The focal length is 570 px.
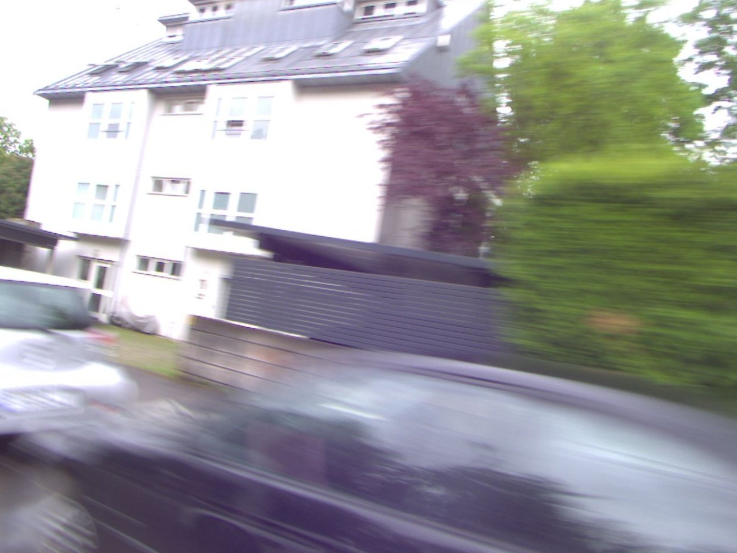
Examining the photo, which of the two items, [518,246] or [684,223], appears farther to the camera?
[518,246]

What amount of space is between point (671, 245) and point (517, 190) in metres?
1.61

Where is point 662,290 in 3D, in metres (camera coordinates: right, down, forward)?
(2.79, 0.13, 5.42)

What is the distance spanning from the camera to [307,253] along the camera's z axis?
10115 mm

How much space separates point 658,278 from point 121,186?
18.8 metres

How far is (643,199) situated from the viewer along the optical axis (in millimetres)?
5582

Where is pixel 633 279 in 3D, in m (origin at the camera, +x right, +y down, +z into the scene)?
(2.58, 0.04, 5.57)

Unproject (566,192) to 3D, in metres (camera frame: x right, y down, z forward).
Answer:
(2.05, -0.83, 5.95)

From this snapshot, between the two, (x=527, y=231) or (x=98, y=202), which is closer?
(x=527, y=231)

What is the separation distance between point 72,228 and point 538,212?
19.6 m

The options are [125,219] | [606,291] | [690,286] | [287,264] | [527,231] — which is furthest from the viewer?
[125,219]

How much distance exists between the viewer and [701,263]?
5.22 m

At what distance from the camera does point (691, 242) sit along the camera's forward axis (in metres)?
5.33

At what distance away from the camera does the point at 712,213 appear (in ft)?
17.4

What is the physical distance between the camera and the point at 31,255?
74.1 feet

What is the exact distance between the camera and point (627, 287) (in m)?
5.54

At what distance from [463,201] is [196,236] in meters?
8.64

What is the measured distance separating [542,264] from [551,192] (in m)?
0.76

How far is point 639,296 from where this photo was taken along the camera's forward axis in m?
5.58

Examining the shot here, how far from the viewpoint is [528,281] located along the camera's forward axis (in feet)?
20.0

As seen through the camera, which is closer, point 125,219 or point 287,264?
point 287,264

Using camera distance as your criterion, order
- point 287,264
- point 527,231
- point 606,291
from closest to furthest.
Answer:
point 606,291 < point 527,231 < point 287,264

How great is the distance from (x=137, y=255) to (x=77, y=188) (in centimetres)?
388
